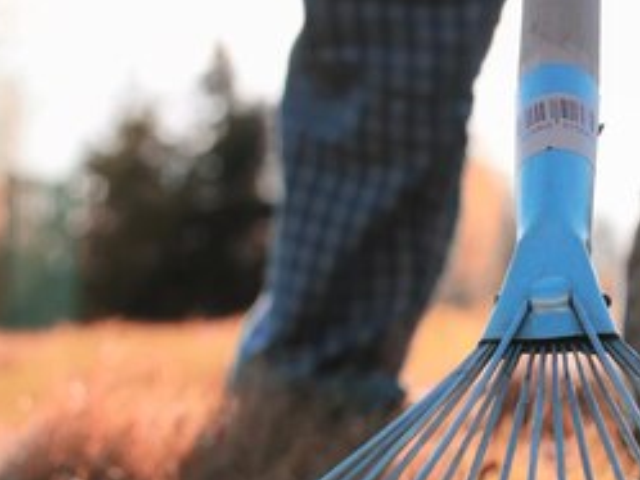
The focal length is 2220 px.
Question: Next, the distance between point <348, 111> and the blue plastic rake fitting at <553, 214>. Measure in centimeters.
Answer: 39.0 centimeters

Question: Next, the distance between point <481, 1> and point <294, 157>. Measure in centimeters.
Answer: 15.8 centimeters

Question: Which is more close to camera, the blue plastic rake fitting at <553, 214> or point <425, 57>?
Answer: The blue plastic rake fitting at <553, 214>

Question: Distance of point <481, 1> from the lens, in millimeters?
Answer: 1369 millimeters

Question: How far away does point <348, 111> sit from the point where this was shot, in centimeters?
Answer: 137.7 centimeters

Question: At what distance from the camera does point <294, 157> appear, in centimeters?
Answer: 141.3 centimeters

